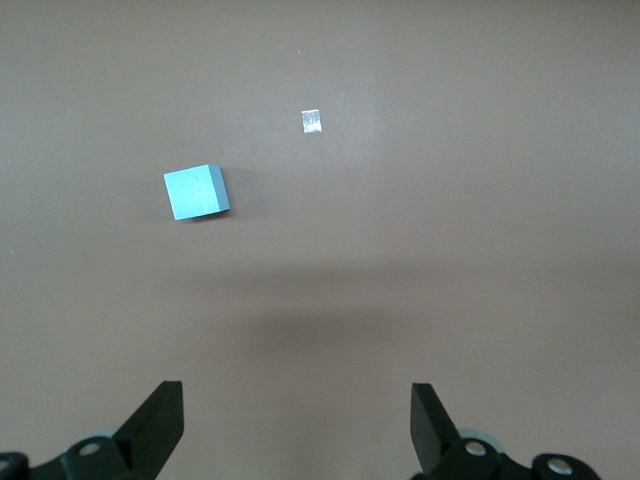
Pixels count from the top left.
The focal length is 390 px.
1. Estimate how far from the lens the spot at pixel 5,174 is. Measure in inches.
21.3 inches
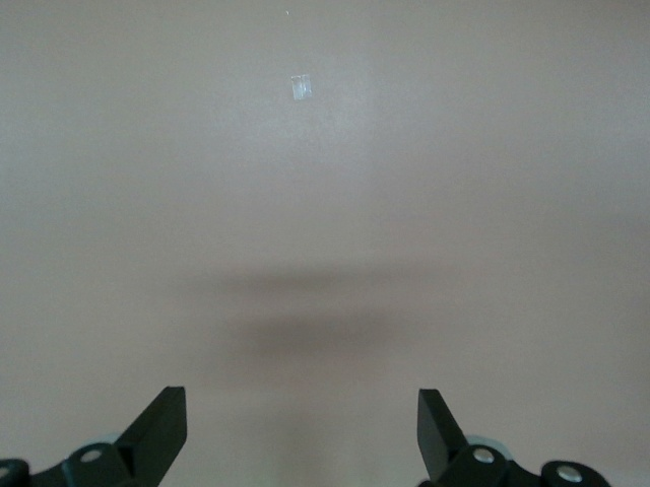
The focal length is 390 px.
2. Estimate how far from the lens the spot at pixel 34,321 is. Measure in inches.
22.0 inches
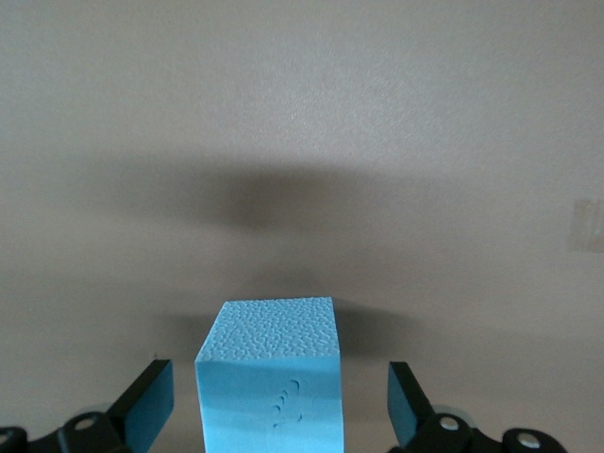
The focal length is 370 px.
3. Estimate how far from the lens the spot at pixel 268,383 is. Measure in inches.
5.5 inches
